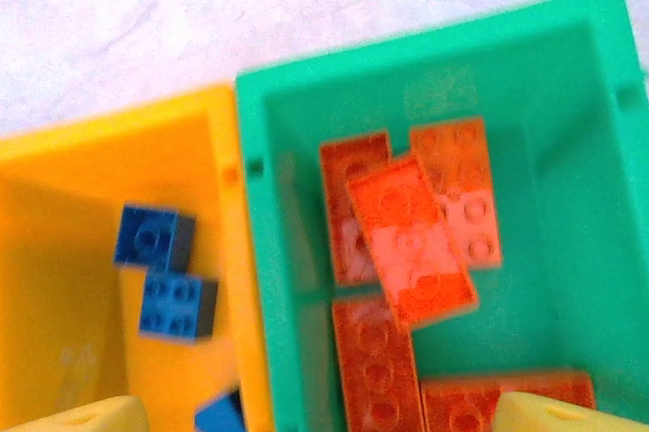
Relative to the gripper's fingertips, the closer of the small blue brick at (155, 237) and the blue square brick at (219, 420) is the blue square brick.
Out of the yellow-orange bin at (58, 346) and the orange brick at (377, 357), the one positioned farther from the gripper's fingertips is the yellow-orange bin.
